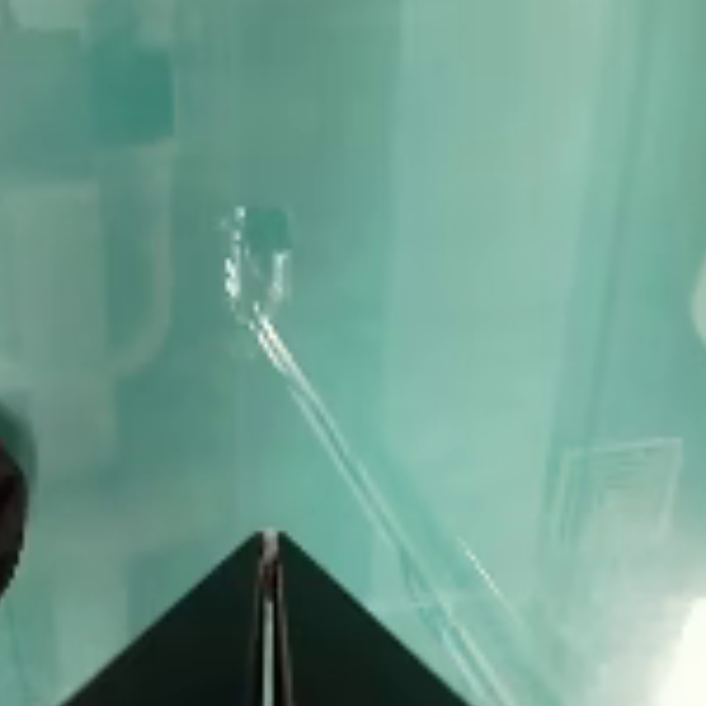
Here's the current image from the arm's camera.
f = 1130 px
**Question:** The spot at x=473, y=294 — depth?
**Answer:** Its depth is about 31.0 cm.

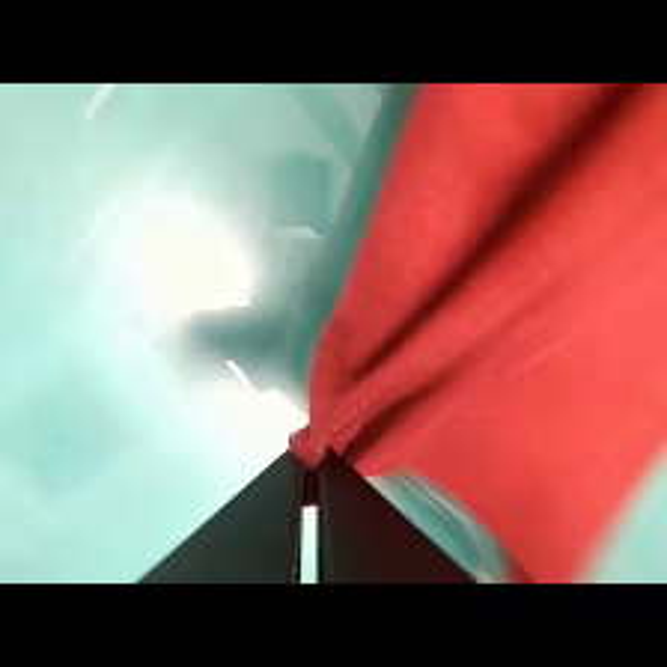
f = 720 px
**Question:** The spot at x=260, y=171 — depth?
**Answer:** Its depth is about 23.2 cm.

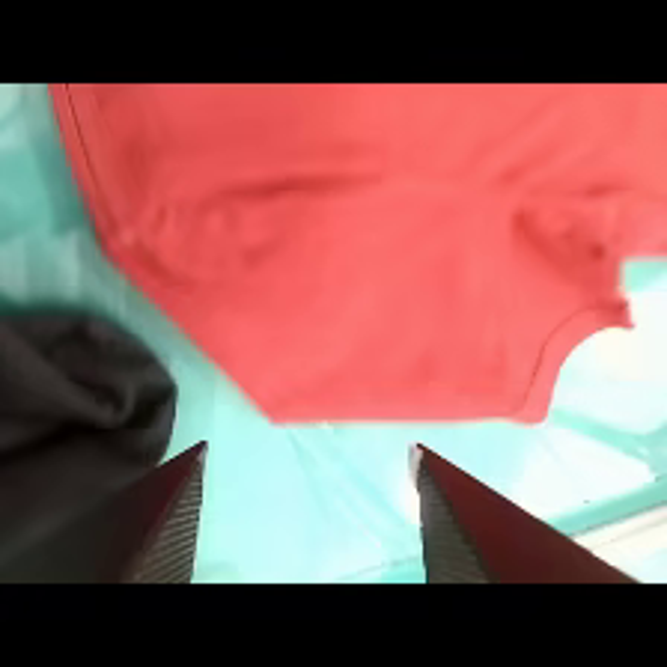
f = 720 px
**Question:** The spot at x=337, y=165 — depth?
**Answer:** Its depth is about 27.3 cm.

